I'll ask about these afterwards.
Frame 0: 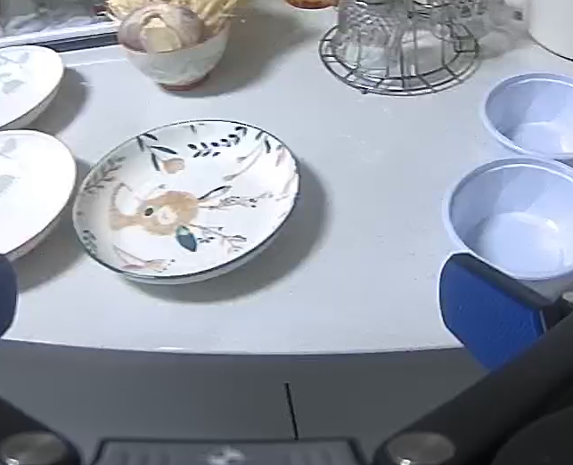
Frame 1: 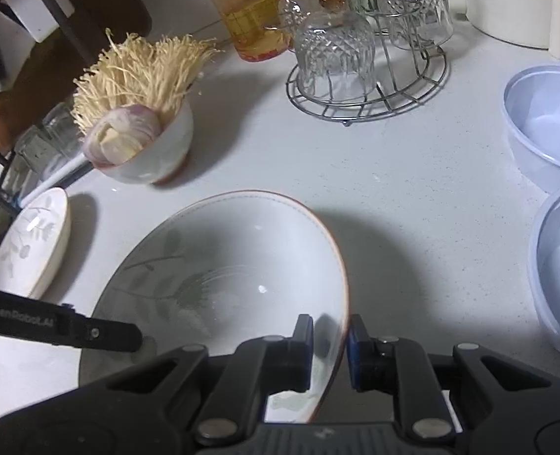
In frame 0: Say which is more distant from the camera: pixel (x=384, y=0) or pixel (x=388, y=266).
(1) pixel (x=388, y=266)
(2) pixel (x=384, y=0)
(2)
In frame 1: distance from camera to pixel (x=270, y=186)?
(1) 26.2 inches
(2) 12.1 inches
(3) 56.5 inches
(2)
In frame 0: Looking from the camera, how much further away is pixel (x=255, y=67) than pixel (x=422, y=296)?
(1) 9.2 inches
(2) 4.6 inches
(1)
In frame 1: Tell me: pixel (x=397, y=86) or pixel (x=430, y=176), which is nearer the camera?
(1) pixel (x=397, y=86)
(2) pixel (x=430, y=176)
(2)
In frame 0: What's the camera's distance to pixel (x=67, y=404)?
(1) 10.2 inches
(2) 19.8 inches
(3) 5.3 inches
(2)
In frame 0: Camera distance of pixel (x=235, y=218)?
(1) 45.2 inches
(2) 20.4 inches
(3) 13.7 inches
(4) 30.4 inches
(2)
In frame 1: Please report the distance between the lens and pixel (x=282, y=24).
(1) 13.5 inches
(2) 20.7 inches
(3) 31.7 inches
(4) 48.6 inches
(1)
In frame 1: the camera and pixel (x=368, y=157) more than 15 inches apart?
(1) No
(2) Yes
(1)
